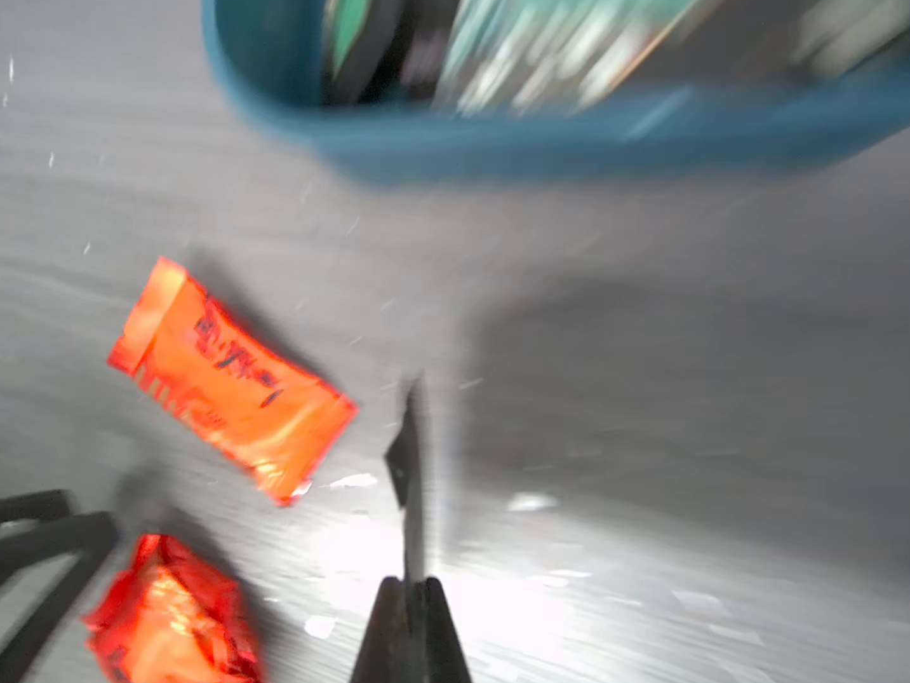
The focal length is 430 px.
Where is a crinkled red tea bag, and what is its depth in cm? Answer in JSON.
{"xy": [253, 405], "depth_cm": 17.8}
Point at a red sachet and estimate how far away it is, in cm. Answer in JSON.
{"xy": [172, 638], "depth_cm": 16.7}
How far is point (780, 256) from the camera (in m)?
0.151
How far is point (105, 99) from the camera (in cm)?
23.2
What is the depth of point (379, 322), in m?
0.186
